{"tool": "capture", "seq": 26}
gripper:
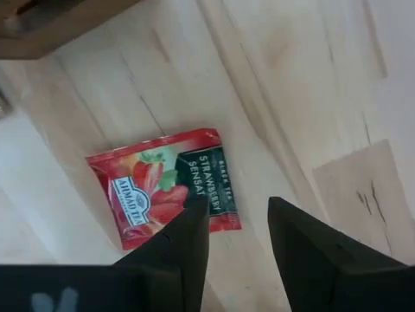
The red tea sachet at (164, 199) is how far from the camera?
~16.4 centimeters.
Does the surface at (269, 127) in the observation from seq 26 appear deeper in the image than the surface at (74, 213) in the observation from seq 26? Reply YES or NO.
NO.
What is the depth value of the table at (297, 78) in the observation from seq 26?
~14.4 centimeters.
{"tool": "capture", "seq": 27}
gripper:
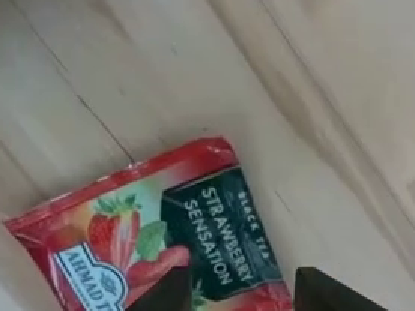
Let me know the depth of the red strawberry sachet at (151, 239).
~15.3 centimeters.
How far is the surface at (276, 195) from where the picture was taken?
~15.4 centimeters.
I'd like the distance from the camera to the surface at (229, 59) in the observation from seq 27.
~14.4 centimeters.
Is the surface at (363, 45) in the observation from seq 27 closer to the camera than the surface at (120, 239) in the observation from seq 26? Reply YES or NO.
YES.
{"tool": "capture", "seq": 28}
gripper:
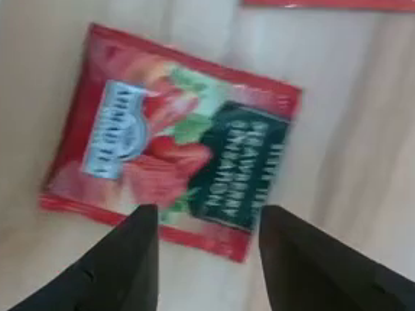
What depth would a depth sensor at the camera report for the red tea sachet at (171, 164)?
~16.1 centimeters.
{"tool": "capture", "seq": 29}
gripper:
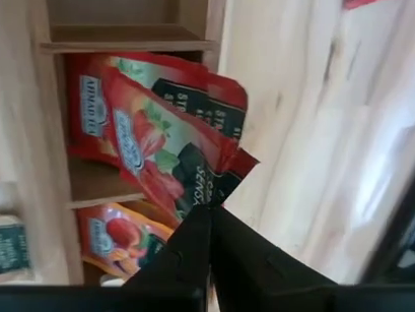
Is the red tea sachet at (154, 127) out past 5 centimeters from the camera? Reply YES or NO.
YES.
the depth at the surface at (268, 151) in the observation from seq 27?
~15.0 centimeters.
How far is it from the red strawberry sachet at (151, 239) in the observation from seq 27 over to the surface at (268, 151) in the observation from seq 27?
~4.6 centimeters.
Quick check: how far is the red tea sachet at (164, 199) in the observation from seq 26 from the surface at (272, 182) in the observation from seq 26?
~6.3 centimeters.
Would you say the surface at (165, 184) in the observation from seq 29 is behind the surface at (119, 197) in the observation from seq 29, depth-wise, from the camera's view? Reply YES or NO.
NO.
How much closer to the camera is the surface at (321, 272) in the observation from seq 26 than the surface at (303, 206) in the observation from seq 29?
24.6 centimeters.
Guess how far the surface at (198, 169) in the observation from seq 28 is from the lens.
~16.3 centimeters.
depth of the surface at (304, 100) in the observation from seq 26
~14.7 centimeters.
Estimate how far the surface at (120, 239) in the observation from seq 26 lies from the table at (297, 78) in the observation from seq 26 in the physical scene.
~14.1 centimeters.
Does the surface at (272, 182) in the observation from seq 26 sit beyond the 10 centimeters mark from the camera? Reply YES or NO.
YES.
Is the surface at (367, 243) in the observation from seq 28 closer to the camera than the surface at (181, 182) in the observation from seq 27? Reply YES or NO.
NO.
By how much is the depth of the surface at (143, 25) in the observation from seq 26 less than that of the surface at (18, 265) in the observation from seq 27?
2.2 centimeters.
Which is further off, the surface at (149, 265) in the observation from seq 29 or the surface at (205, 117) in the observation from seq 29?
The surface at (205, 117) in the observation from seq 29.
